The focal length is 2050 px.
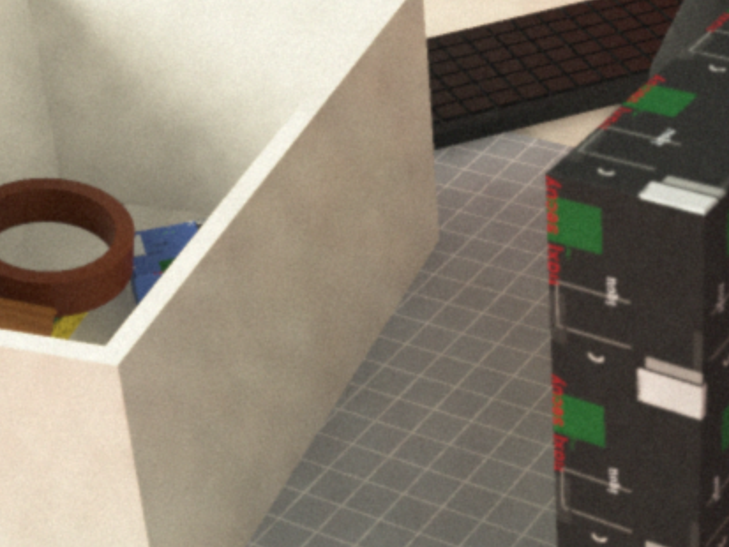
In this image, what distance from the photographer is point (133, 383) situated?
2.810 ft

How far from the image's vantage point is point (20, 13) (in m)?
1.22

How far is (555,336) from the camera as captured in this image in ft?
2.32

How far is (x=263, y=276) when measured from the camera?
976 mm

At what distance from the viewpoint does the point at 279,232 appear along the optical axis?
0.99 metres

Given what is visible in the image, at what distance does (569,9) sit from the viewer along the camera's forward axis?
143.4 centimetres

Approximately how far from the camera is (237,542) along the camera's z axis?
0.99 metres

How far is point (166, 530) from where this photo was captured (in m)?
0.91
